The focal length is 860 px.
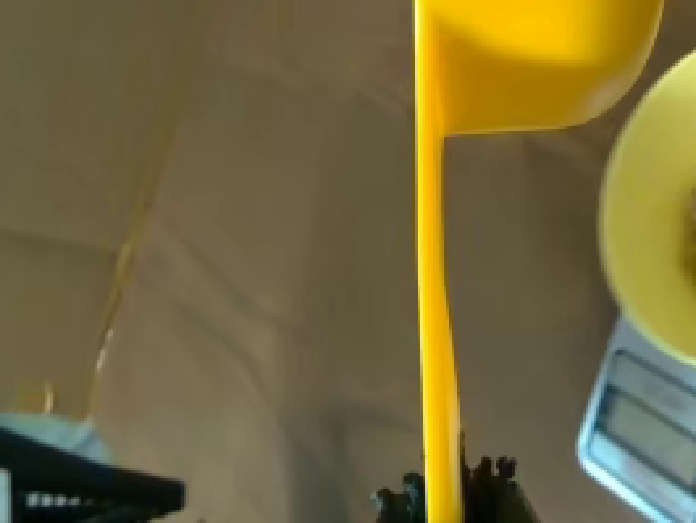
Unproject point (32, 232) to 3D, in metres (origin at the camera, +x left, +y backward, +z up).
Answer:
(0.338, -0.958, 0.032)

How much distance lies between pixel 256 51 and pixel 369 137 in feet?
0.823

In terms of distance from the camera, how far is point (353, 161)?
64.5 cm

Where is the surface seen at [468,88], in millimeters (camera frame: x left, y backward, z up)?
(-15, -105, 22)

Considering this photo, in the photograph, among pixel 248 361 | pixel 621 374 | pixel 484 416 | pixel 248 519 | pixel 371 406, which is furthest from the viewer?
pixel 248 361

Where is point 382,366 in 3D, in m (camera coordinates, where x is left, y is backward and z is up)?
(-0.024, -0.565, -0.069)

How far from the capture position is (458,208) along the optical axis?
528mm

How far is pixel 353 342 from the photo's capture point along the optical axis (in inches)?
23.63

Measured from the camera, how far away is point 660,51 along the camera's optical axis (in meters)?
0.416

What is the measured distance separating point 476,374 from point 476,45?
1.315 feet

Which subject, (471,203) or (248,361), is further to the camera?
(248,361)

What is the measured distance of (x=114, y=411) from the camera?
38.03 inches

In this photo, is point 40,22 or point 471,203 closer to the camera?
point 471,203

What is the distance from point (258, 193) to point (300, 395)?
0.679 feet

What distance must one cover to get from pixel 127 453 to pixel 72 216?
265 mm

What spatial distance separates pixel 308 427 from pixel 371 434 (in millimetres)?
78

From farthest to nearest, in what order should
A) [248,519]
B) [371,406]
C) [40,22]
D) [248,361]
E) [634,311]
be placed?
[40,22], [248,361], [248,519], [371,406], [634,311]

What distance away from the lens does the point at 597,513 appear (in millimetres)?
400

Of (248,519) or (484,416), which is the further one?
(248,519)

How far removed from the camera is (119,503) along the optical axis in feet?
1.087

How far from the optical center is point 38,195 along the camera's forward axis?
3.102ft

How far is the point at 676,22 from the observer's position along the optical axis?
411 mm

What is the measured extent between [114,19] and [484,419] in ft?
2.120
